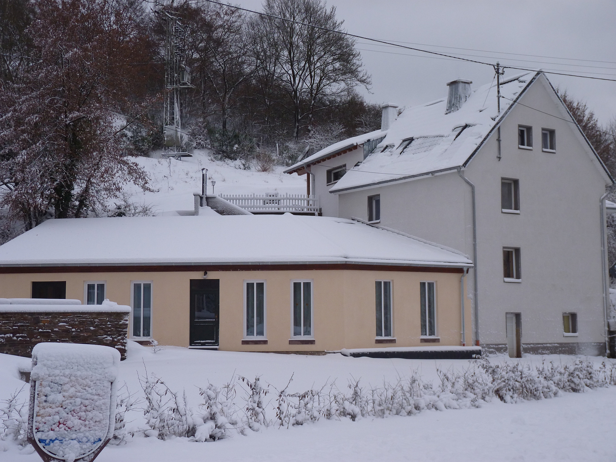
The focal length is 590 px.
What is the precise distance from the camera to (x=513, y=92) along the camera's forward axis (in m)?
21.5

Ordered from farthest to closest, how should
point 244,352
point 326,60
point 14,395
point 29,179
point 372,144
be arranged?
1. point 326,60
2. point 372,144
3. point 29,179
4. point 244,352
5. point 14,395

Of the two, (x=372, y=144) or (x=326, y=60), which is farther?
(x=326, y=60)

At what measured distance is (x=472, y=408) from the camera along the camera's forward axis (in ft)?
30.1

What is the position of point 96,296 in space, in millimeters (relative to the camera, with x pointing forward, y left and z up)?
(17141, 6150, -1914)

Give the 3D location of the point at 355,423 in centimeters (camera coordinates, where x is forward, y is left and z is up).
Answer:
(798, -64, -260)

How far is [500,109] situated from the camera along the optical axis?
21.0m

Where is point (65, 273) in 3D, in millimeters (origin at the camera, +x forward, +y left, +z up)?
(17000, 6996, -1238)

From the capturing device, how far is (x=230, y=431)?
726 cm

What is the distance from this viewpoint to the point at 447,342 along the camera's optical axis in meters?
18.4

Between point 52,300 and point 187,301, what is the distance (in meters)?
3.86

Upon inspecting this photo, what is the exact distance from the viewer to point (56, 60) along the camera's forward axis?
21656mm

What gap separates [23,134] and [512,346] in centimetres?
1852

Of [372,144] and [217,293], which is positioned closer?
[217,293]

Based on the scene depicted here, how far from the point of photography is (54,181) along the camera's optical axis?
70.9 feet

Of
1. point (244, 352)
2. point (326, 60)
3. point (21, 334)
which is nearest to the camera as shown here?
point (21, 334)

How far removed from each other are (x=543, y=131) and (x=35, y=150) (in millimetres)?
18475

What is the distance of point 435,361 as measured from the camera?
653 inches

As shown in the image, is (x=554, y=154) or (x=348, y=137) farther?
(x=348, y=137)

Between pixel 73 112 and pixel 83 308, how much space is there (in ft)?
34.5

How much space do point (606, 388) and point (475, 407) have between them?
3.82 meters

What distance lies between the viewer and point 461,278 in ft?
62.5

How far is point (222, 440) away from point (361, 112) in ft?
137
